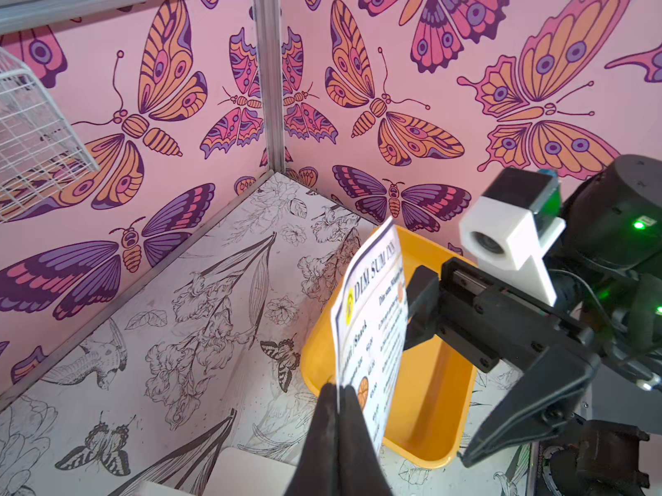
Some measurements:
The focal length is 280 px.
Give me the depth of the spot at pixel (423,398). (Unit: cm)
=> 46.9 centimetres
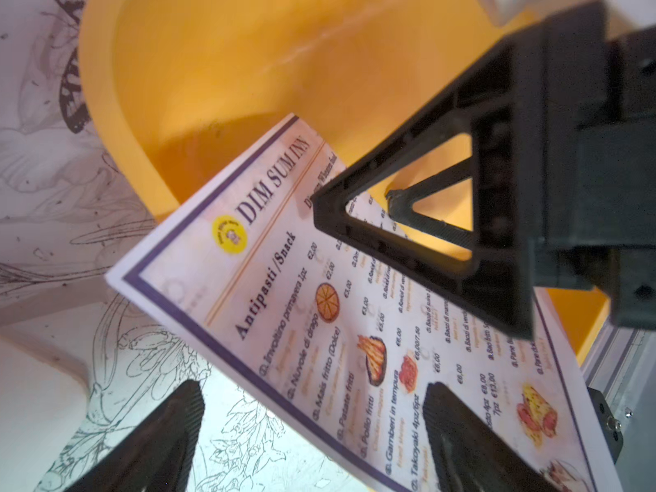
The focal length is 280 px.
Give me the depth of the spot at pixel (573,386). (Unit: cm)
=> 14.6 centimetres
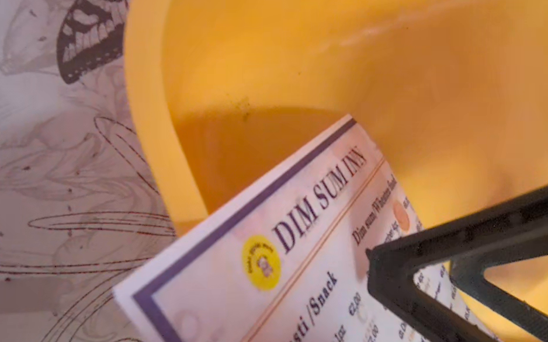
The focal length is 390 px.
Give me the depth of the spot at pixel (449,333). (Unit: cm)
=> 9.5 centimetres
